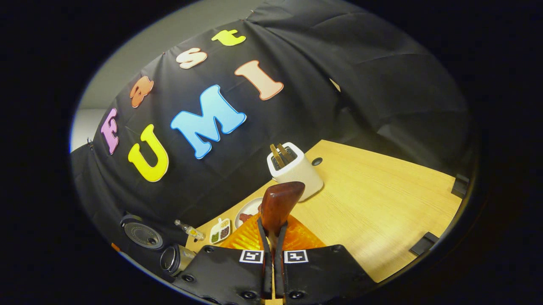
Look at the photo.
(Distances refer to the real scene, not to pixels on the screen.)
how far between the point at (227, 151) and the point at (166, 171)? 16.2 inches
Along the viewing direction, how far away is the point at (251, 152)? 29.7 inches
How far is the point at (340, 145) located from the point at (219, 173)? 27.1 inches
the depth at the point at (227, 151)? 28.2 inches
